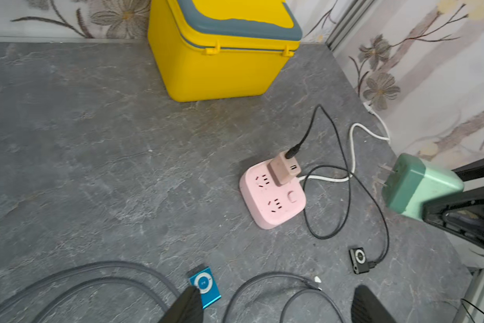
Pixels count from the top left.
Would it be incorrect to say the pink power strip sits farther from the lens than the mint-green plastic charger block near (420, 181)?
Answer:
no
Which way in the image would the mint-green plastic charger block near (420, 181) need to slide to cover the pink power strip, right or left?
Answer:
left
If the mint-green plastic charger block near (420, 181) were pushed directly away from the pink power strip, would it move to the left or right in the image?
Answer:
right
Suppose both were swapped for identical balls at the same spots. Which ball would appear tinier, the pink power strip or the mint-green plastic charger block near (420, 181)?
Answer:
the pink power strip
